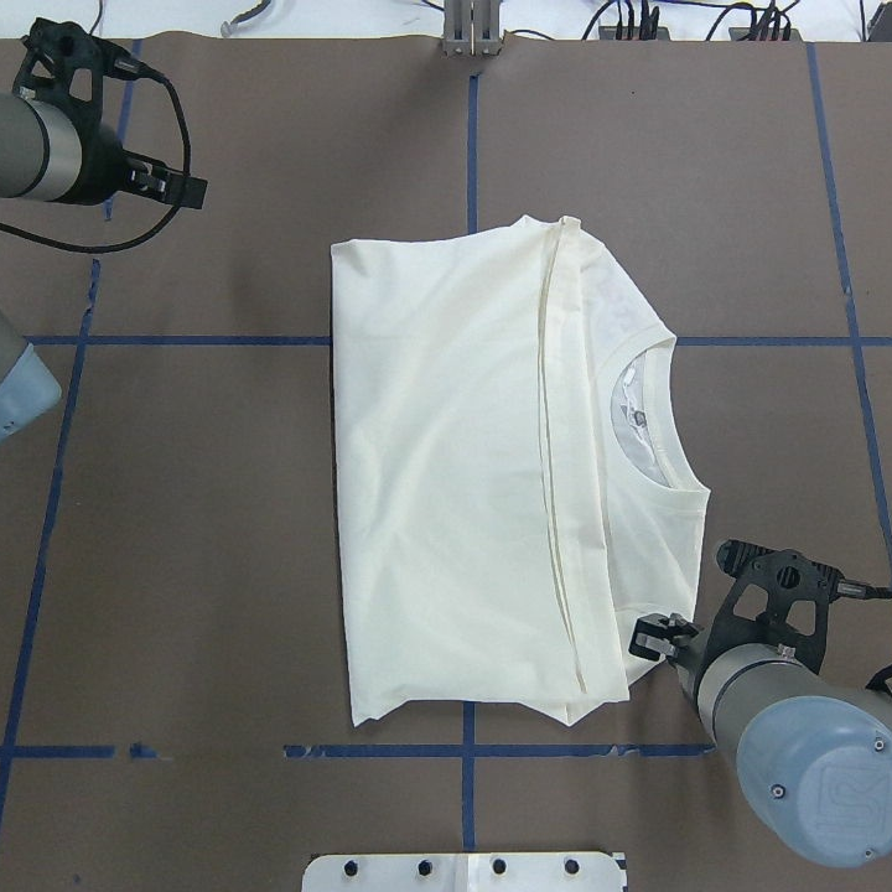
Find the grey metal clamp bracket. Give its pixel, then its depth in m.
(471, 27), 0.991 m
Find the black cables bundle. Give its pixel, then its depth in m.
(767, 21), 1.123 m
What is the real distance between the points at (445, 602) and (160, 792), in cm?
28.9
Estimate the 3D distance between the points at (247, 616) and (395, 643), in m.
0.14
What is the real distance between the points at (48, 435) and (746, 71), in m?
0.88
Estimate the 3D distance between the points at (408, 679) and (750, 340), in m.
0.49
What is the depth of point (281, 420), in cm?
86.5
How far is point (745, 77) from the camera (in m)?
1.02
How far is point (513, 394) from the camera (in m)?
0.87
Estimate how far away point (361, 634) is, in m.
0.77
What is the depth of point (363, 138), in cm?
98.7
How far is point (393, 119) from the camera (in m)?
1.00
